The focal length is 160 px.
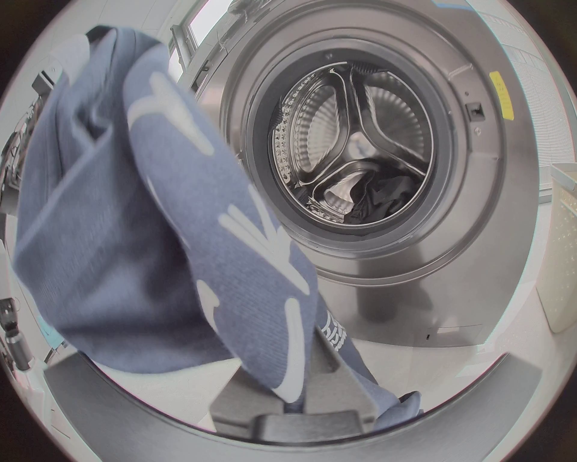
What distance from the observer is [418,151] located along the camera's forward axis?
314 millimetres

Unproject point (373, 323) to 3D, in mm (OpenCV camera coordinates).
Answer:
(192, 216, 298)

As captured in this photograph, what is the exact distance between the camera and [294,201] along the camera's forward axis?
350 millimetres

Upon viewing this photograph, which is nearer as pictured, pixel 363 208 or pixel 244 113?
pixel 244 113

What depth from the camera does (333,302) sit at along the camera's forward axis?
33.8 cm

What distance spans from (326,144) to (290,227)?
0.328 meters

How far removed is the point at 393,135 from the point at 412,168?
102 mm

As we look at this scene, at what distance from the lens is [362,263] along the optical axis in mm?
253

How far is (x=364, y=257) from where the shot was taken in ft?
0.804

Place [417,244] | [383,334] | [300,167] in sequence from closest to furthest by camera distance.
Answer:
[417,244] < [383,334] < [300,167]

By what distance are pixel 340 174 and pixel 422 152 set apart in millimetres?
251

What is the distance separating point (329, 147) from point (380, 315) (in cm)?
48.3

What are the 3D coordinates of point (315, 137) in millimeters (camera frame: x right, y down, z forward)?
(87, -307, 470)

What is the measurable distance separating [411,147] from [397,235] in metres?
0.312

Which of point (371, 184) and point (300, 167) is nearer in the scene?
point (371, 184)

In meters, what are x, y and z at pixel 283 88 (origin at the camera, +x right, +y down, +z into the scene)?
(-0.010, -0.240, 0.208)

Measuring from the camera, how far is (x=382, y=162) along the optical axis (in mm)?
377

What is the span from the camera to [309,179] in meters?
0.552

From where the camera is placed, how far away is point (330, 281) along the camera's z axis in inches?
12.20

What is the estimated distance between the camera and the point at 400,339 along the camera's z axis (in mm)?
273

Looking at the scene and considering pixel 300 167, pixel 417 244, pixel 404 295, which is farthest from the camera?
pixel 300 167

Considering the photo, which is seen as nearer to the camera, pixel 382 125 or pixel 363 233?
pixel 363 233

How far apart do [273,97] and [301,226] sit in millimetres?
244
